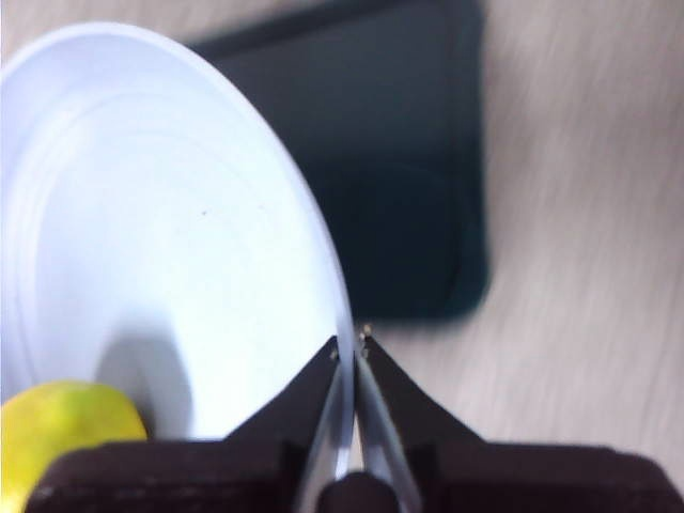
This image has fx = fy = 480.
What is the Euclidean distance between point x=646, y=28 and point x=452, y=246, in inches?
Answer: 4.5 inches
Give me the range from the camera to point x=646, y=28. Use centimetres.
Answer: 19.2 centimetres
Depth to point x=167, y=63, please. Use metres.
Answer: 0.146 metres
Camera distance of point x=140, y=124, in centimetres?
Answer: 16.5 centimetres
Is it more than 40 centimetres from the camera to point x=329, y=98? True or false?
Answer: False
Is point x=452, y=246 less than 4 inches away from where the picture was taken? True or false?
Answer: False
